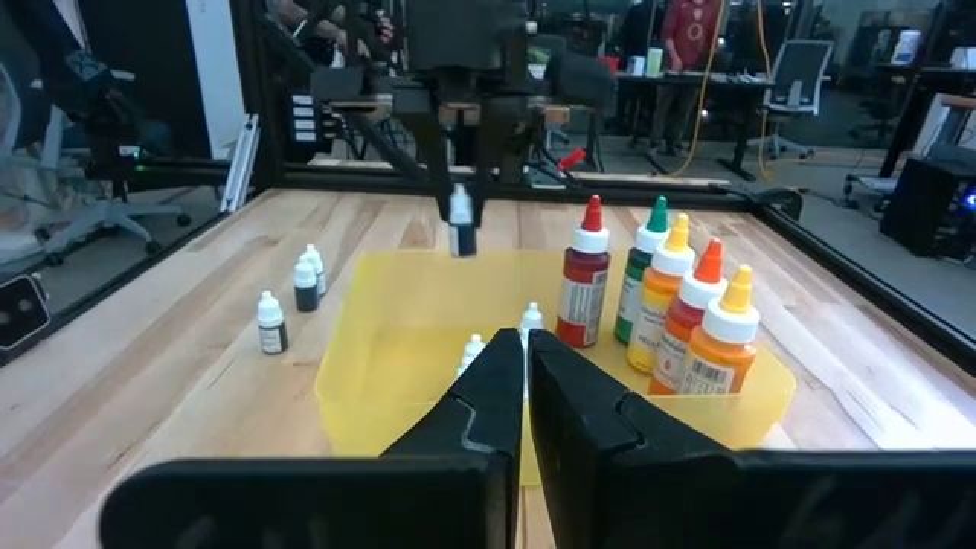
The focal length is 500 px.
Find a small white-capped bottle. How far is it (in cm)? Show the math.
Location: (272, 333)
Endpoints: (267, 291), (275, 353)
Apparent size = √((275 − 267)² + (353 − 291)²) = 63 px
Actual size ≈ 4.8 cm
Depth = focal length × actual size / apparent size = 500 × 4.8 / 63 = 38.1 cm
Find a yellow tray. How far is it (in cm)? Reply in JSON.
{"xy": [429, 298], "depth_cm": 40.9}
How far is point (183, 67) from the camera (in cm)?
265.8
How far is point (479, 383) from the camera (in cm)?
7.8
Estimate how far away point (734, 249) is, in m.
0.609
